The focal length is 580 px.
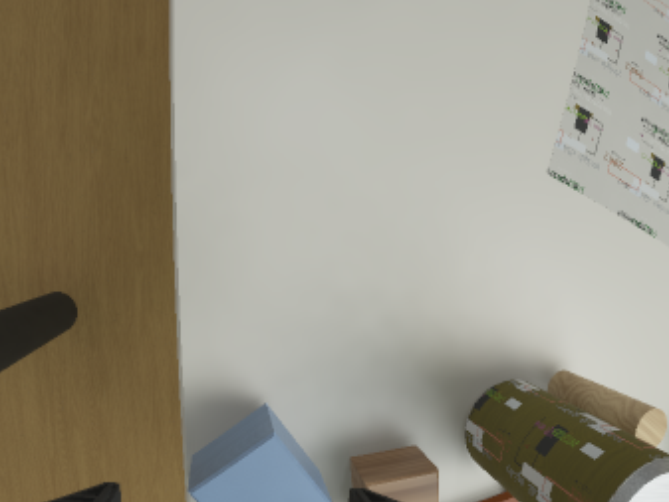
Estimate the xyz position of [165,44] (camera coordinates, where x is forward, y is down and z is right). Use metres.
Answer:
(1.171, -0.454, -0.350)

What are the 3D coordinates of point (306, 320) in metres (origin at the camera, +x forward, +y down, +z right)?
(0.286, 0.034, -0.014)

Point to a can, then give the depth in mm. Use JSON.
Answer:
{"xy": [584, 479], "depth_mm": 196}

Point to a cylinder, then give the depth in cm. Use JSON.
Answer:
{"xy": [610, 405], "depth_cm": 25.7}

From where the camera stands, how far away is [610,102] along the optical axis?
318 mm

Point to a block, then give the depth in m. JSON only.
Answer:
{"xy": [259, 485], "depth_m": 0.236}

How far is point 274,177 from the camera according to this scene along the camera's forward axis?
0.923 feet

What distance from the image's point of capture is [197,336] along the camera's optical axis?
0.905 ft

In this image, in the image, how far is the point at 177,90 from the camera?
10.68 inches

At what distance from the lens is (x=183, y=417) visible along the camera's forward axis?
27.6cm

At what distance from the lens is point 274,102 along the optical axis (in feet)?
0.920

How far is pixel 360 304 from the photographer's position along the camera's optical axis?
29.1cm

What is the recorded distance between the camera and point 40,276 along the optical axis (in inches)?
44.48

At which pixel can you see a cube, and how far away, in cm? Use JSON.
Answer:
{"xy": [400, 477], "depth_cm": 26.0}
